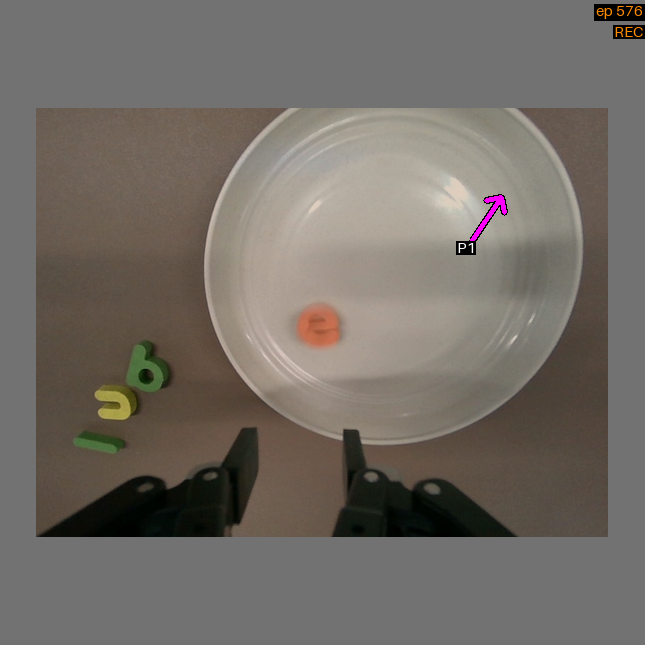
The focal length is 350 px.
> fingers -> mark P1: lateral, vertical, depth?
Reaching mark P1 means the fingers travel 0.106 meters to the right, 0.124 meters up and 0.033 meters forward.
